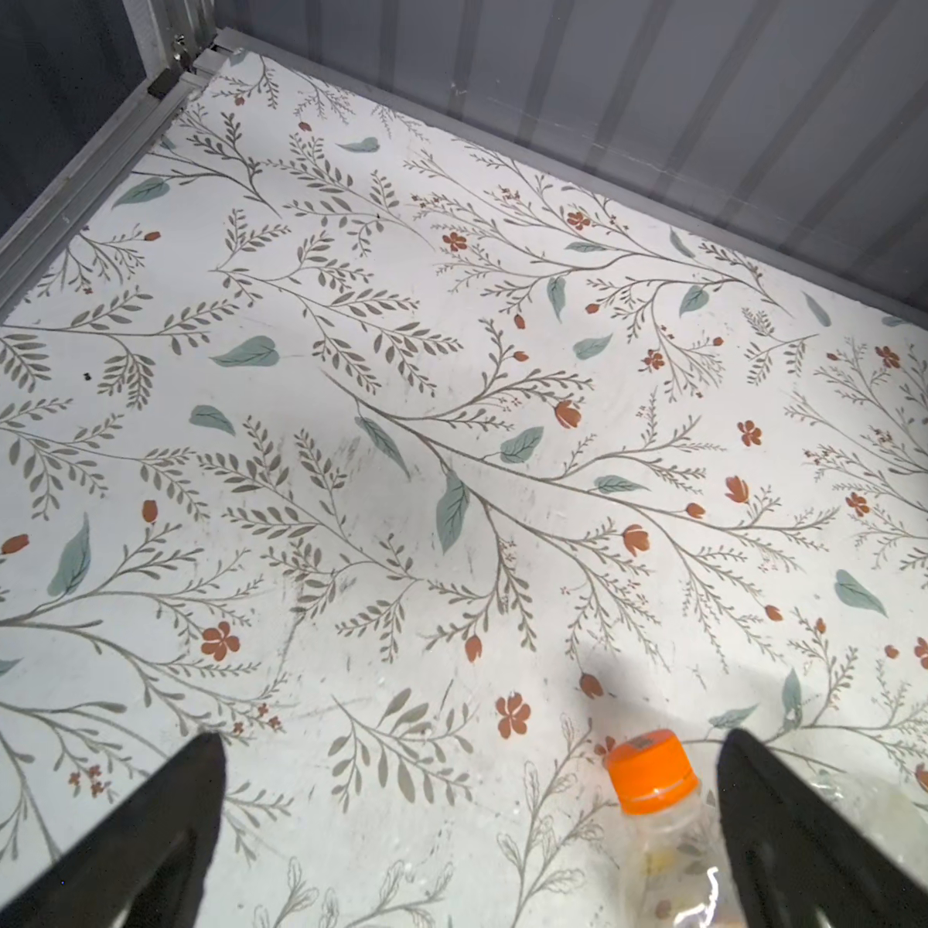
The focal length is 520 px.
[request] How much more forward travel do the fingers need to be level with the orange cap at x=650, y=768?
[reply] The orange cap at x=650, y=768 is 61 millimeters ahead.
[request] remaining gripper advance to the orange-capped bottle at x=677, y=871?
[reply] 61 millimeters more.
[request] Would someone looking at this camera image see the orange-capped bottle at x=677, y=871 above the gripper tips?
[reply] No.
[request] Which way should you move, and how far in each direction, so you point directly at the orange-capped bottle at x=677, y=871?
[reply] Move the gripper 89 millimeters to the right and 152 millimeters down.
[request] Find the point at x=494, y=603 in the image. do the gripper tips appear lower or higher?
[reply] In the image, the gripper tips appear lower than the point at x=494, y=603.
